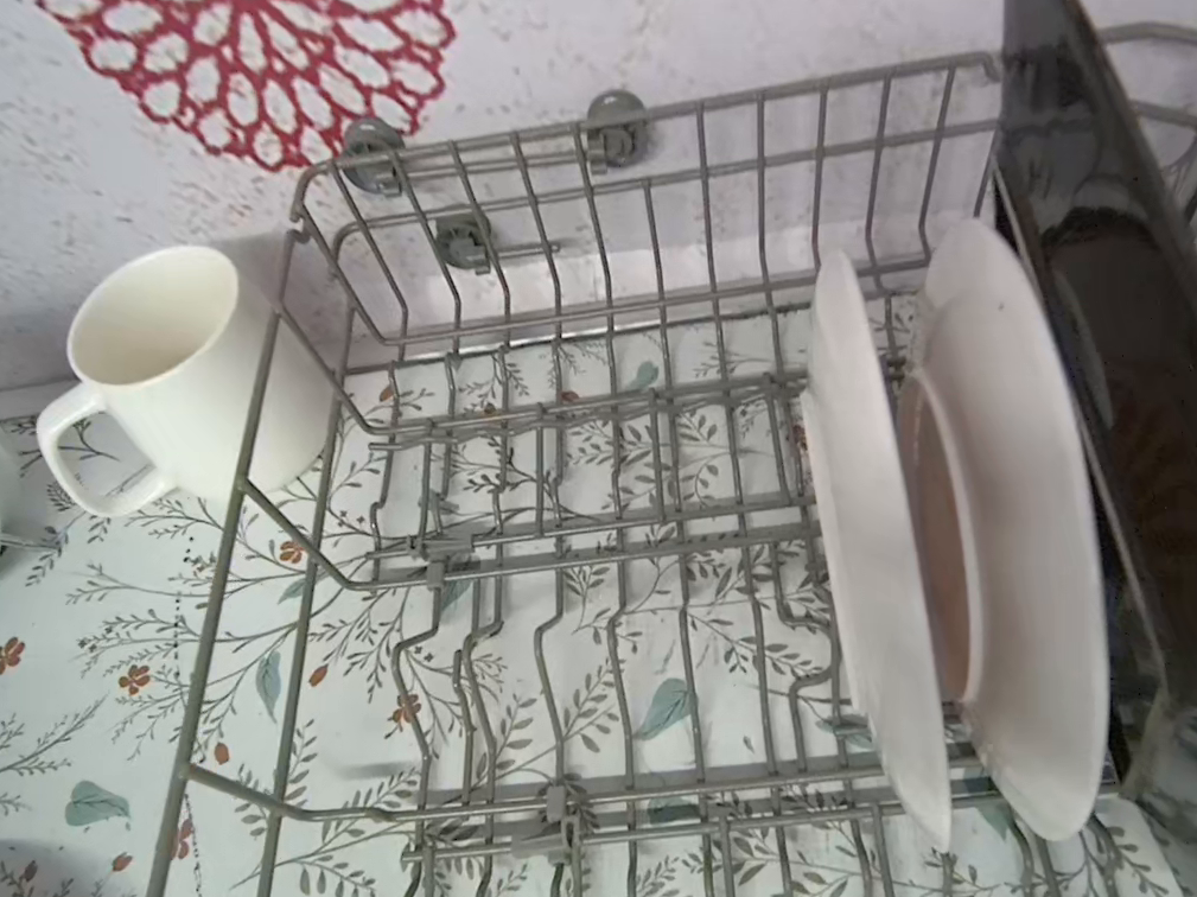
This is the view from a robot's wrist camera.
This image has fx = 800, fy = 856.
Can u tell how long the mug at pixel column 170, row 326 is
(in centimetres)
Best guess, 13.3 cm.
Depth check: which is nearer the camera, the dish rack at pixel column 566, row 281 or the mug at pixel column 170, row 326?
The mug is closer to the camera.
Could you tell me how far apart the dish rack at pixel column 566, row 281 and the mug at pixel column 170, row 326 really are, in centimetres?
About 20.0 cm, straight-line.
